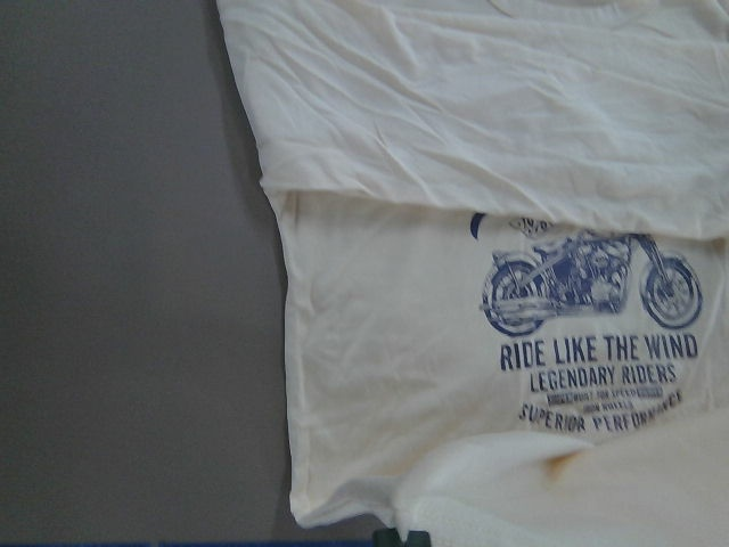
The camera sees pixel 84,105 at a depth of 11.9 inches.
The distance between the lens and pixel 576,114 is 14.5 inches.
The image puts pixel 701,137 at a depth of 15.5 inches.
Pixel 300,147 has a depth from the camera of 12.9 inches.
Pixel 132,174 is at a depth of 12.0 inches.
